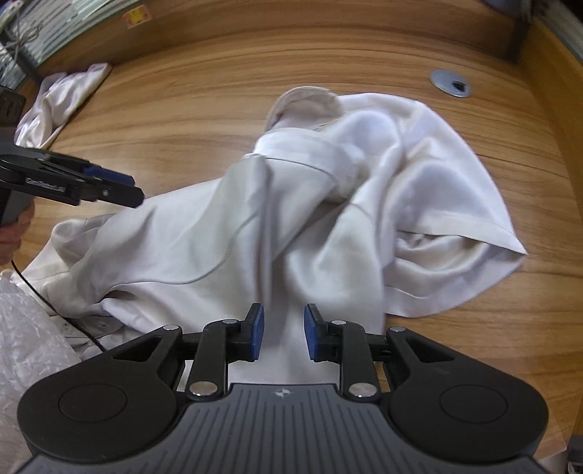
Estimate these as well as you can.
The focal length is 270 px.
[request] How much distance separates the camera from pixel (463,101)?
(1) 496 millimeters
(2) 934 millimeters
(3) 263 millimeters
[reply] 3
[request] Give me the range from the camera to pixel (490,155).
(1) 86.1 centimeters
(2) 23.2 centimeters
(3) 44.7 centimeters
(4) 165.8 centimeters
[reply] 2
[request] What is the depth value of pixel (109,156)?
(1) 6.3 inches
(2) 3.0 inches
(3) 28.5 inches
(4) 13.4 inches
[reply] 4
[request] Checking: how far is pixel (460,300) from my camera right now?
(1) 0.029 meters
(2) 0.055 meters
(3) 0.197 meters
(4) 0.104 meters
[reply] 3
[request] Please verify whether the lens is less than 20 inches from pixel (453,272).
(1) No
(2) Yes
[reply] 2
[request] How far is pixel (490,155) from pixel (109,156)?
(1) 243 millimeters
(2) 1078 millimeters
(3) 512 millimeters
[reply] 3
